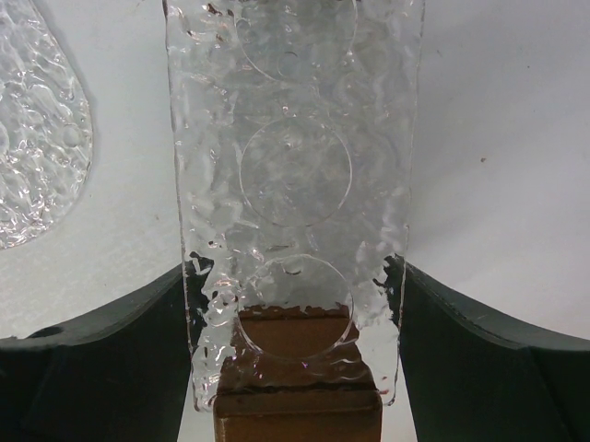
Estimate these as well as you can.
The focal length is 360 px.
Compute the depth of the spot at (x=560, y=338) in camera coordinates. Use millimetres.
Looks like 69 millimetres.
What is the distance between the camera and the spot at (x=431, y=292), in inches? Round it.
That's 4 inches.
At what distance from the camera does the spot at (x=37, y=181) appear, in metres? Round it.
About 0.17 metres from the camera.
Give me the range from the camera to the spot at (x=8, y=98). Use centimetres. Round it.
Roughly 16 centimetres.
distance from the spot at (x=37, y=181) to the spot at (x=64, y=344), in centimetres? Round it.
The distance is about 14 centimetres.
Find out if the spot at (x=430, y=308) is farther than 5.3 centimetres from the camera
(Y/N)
Y
